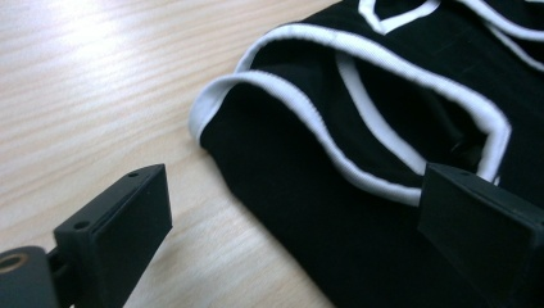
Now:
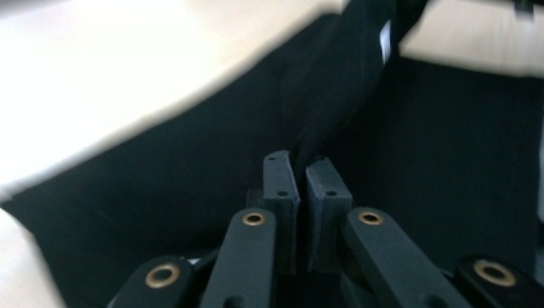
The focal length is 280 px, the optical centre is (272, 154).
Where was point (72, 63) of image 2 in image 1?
out of view
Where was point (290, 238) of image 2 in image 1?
on the gripper
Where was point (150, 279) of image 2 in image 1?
on the gripper
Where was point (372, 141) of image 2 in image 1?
out of view
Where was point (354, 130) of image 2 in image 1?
out of view
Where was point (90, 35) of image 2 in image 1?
out of view
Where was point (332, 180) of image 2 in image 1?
on the gripper
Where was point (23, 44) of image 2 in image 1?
out of view
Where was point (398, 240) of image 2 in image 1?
on the gripper
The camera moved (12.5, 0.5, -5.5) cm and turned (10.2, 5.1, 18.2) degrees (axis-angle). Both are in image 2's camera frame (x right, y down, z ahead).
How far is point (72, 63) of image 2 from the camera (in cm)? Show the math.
Match in image 1: out of view, so can't triangulate
Estimated depth ≈ 29.3 cm
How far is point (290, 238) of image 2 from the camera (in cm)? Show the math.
Match in image 1: it moves with the camera, so can't triangulate
Estimated depth ≈ 7.9 cm
